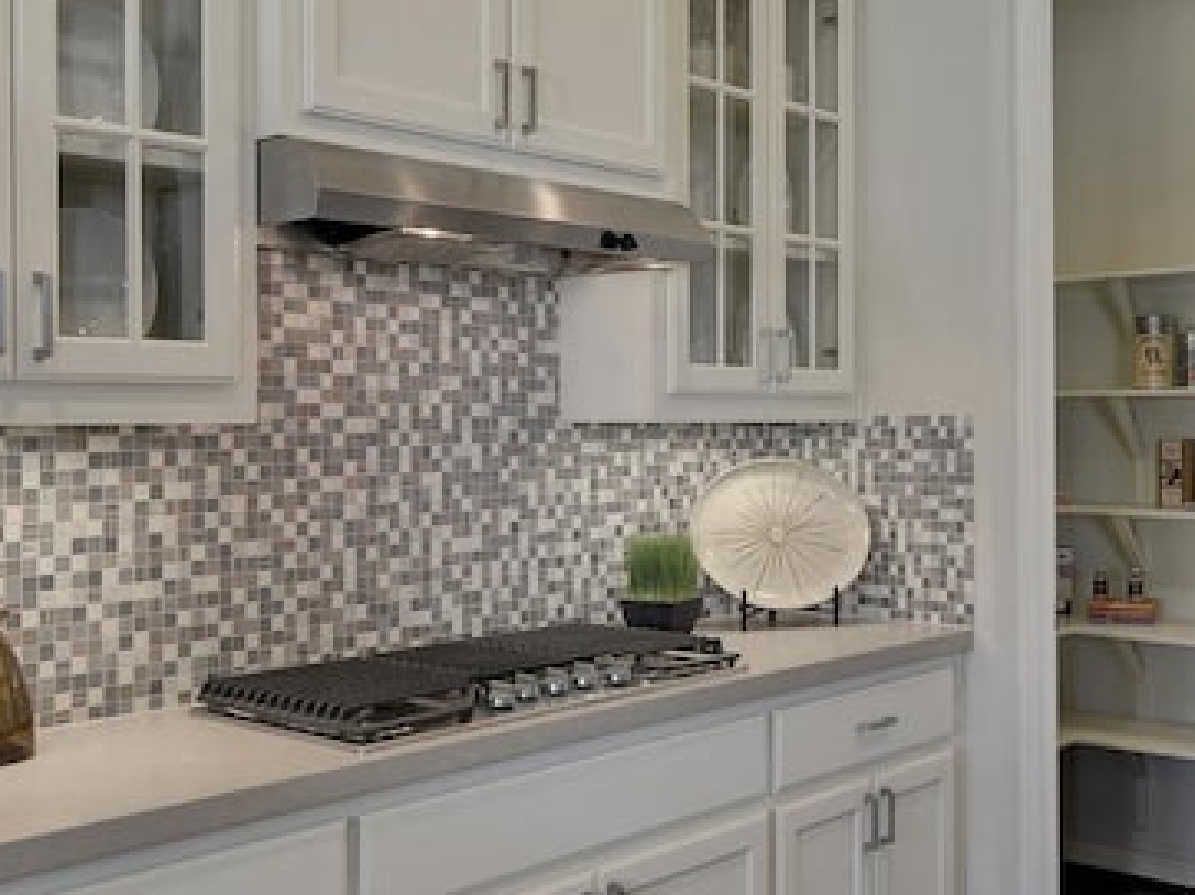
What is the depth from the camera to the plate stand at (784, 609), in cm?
324.6
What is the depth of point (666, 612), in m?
2.900
